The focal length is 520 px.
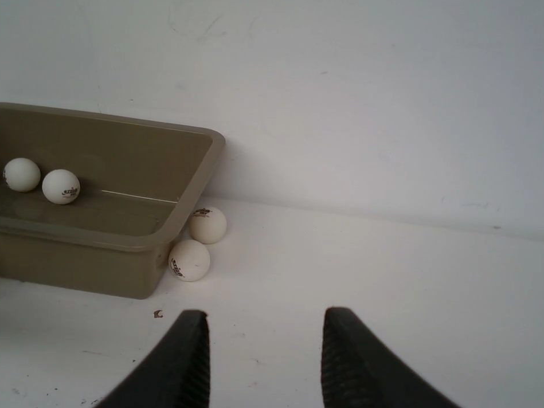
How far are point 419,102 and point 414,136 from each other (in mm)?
39

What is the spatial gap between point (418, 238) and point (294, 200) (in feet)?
0.509

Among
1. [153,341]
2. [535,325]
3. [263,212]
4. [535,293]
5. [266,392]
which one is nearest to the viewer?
[266,392]

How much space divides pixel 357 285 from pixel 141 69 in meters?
0.336

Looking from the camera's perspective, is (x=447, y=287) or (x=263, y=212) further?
(x=263, y=212)

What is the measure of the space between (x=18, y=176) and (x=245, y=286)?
304mm

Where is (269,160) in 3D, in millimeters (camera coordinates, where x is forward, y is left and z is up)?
(628, 4, 52)

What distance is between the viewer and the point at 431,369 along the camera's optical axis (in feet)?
1.447

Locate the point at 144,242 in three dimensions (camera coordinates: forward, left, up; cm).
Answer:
(41.8, 10.4, -3.1)

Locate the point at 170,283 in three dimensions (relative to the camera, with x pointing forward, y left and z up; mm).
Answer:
(511, 101, -79)

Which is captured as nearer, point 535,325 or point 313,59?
point 535,325

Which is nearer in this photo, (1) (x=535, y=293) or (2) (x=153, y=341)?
(2) (x=153, y=341)

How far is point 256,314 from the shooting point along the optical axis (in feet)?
1.583

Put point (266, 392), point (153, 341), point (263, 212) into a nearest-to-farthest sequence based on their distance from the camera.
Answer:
1. point (266, 392)
2. point (153, 341)
3. point (263, 212)

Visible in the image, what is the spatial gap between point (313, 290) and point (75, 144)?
33.1 cm

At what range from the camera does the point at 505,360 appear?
453 millimetres

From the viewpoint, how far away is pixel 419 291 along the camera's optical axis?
1.716ft

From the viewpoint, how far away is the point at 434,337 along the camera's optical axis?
1.546 feet

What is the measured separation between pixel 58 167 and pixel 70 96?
8.7cm

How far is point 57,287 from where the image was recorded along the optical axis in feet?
1.627

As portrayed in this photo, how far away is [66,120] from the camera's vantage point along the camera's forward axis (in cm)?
59.8

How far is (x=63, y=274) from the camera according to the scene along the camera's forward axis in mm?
474

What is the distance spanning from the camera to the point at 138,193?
0.639 metres
